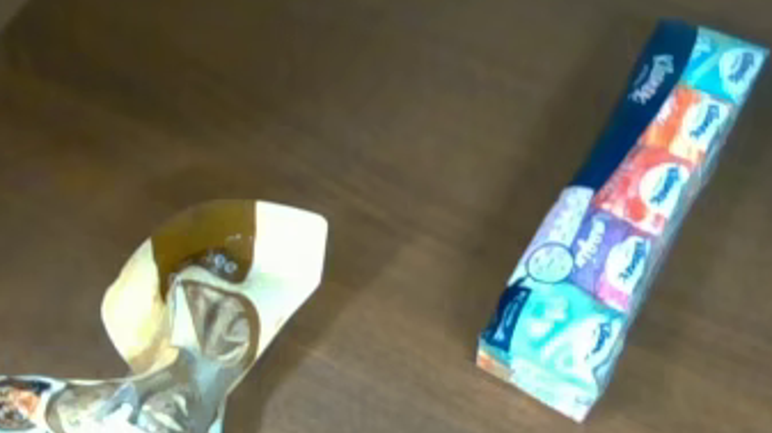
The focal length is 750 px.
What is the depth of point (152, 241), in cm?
41.7
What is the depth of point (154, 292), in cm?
42.3
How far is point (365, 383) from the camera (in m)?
0.46
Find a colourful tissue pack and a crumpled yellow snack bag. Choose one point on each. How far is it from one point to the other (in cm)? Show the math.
Colourful tissue pack: at (626, 216), depth ≈ 42.8 cm
Crumpled yellow snack bag: at (170, 402), depth ≈ 41.8 cm
Difference in the image plane ≈ 28.0 cm
Depth difference = 42.8 - 41.8 = 1.0 cm
Straight-line distance = √(difference in the image plane² + depth difference²) = √(28.0² + 1.0²) = 28.0 cm
